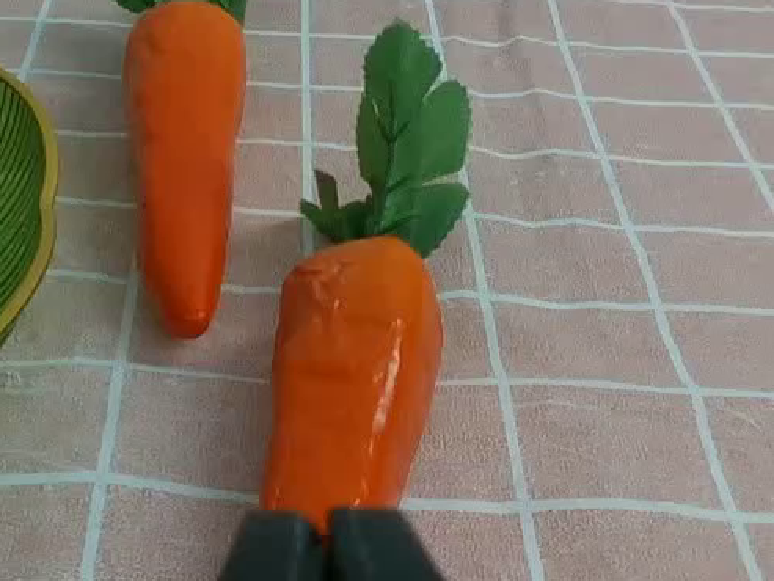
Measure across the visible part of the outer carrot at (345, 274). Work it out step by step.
True size ~ 3.2 cm
Edge pixels: (297, 266), (433, 289)
Size in pixels = sqrt((433 - 297)**2 + (289 - 266)**2) = 138 px
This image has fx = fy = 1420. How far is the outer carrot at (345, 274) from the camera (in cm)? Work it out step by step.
Distance = focal length * true size / size in pixels = 1420 * 3.2 / 138 = 32.9 cm
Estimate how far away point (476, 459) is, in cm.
33.2
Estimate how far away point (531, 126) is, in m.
0.47
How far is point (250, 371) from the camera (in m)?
0.35
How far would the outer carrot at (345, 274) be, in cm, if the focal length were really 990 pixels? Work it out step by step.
Distance = focal length * true size / size in pixels = 990 * 3.2 / 138 = 23.0 cm
